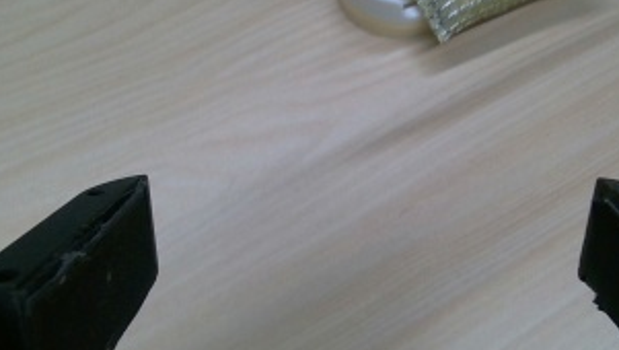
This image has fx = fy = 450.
Question: Which is nearest the camera out of point (572, 143) and point (282, 3)?
Answer: Point (572, 143).

Question: Now find how far point (13, 114) is from point (282, 3). Use metres.
Answer: 0.158 meters.

Question: Does the gap between the lens and point (515, 243) exceed 0.45 meters? Yes or no?
Answer: No.

